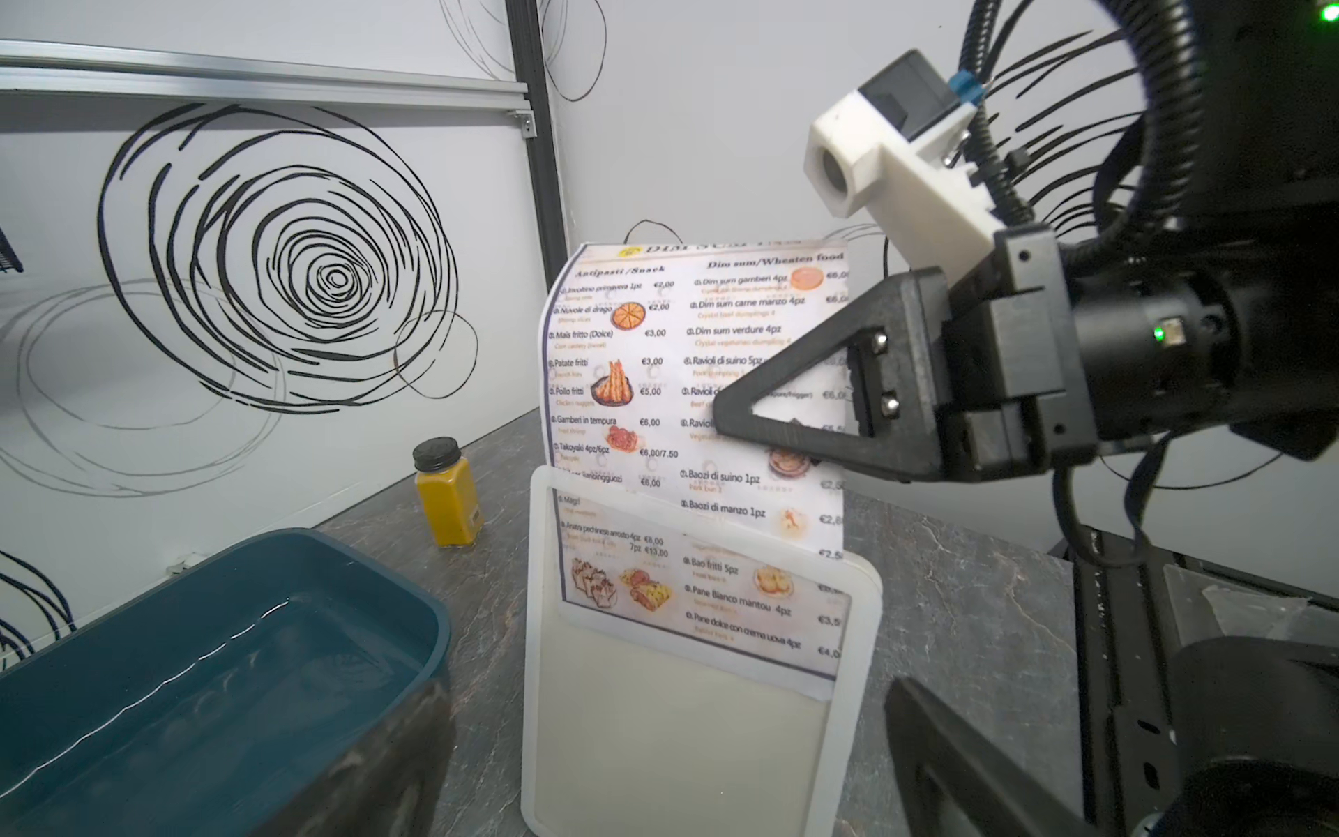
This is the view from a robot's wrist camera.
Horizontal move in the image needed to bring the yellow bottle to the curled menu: right.
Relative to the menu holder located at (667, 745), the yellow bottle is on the left in the image.
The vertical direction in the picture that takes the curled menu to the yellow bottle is down.
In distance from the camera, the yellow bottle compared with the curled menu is farther.
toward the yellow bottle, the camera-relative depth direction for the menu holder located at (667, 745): farther
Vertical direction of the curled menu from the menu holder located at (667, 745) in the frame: up
